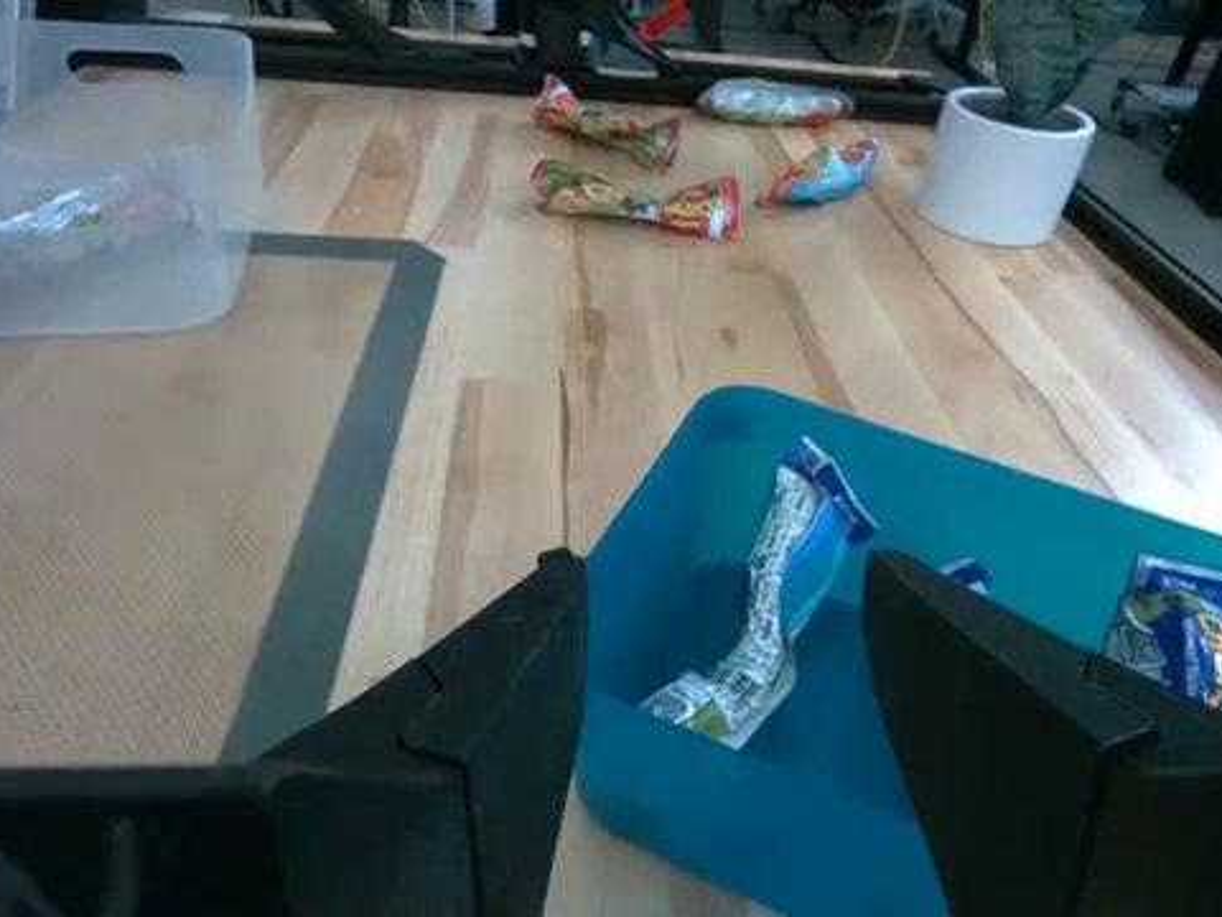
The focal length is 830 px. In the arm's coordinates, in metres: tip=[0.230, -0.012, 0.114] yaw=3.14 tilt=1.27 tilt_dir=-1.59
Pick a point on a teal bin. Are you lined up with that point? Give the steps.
Teal bin: at (780, 816)
Spot straight below the gripper: below the image
Error right in the image ~ 0.019 m
Error up in the image ~ 0.016 m
Image right, in the arm's axes = (cos(yaw), sin(yaw)) = (cos(3.14), sin(3.14)) = (-1.000, 0.002)
Image up, in the arm's axes = (-sin(yaw), cos(yaw)) = (-0.002, -1.000)
Move = error right * image right + error up * image up = 0.019 * (-1.000, 0.002) + 0.016 * (-0.002, -1.000) = (-0.019, -0.016) m
New position = tip + move = (0.230, -0.012) + (-0.019, -0.016) = (0.211, -0.028) m
Length of the move = sqrt((-0.019)**2 + (-0.016)**2) = 0.025 m
Lined up (within 0.02 m)? 0.025 >= 0.02, so no
